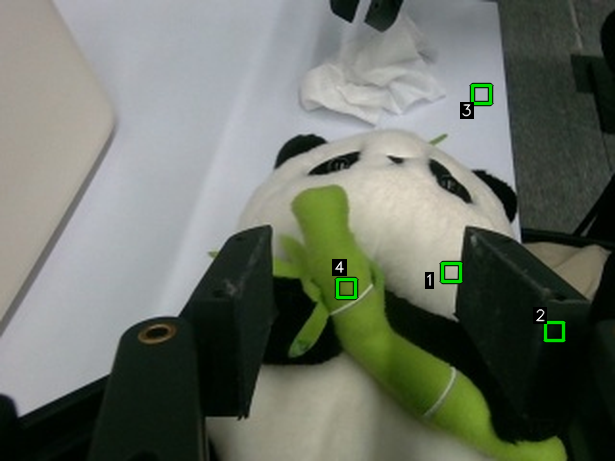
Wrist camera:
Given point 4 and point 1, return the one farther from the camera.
point 1
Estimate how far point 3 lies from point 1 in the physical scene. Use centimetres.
approximately 23.8 centimetres
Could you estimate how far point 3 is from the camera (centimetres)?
approximately 33.3 centimetres
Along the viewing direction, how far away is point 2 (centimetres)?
approximately 6.9 centimetres
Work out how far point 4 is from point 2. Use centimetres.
approximately 6.5 centimetres
